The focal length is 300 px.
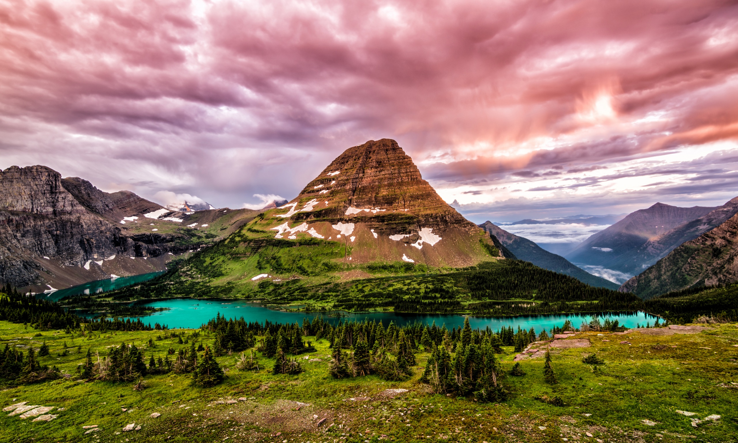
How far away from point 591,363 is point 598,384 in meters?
11.3

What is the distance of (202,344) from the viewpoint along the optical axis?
7950 centimetres

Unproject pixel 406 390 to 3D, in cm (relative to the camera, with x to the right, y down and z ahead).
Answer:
(471, 2115, 3772)

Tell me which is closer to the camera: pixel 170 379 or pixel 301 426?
pixel 301 426

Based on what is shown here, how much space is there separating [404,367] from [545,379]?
752 inches

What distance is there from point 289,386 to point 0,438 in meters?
26.7

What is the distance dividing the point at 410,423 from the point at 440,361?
11.8 m

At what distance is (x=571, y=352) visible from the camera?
5581cm

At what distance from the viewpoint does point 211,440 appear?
86.3 feet

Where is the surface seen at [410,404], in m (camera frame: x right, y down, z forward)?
(4.43, 19.60, 32.31)

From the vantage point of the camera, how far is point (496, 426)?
85.0 feet

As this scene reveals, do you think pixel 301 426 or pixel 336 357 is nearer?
pixel 301 426

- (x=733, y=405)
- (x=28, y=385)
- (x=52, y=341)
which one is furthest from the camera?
(x=52, y=341)

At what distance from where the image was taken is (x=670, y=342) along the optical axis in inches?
2066

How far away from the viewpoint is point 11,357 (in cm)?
4494

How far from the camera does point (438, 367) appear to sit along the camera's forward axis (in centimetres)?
3756

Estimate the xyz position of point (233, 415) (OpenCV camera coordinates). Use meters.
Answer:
(-14.14, 20.19, 31.36)

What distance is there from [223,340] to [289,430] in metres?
51.9

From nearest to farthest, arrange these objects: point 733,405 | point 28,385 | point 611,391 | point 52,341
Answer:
point 733,405, point 611,391, point 28,385, point 52,341

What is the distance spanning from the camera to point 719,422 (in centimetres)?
2322

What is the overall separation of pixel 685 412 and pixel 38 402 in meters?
65.6

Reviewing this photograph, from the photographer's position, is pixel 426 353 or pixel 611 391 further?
pixel 426 353

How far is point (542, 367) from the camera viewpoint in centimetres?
4525
